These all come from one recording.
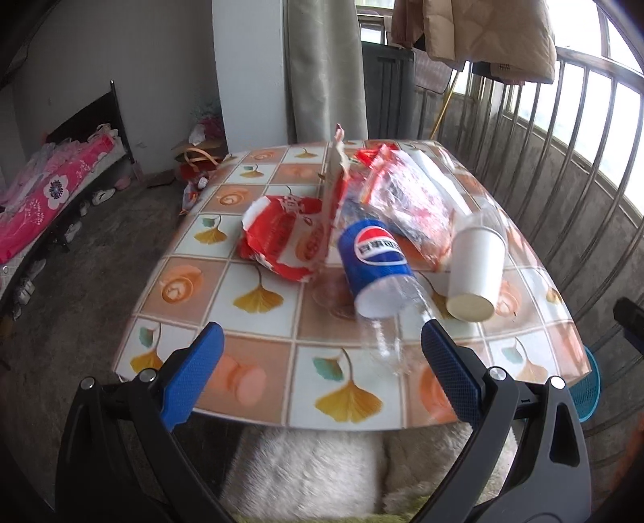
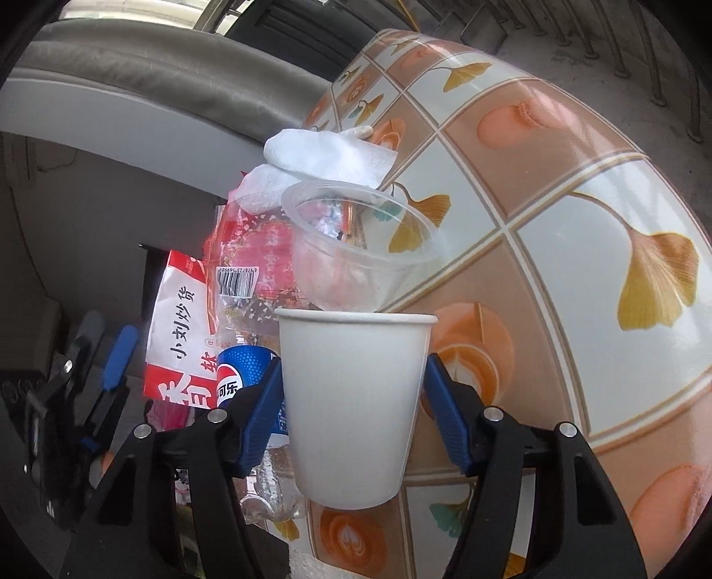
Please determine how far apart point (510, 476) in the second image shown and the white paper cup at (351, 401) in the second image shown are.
0.058 meters

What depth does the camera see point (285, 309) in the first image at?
0.245 meters

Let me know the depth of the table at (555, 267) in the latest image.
0.088 meters

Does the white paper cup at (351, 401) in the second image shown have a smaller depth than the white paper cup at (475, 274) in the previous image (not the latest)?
yes

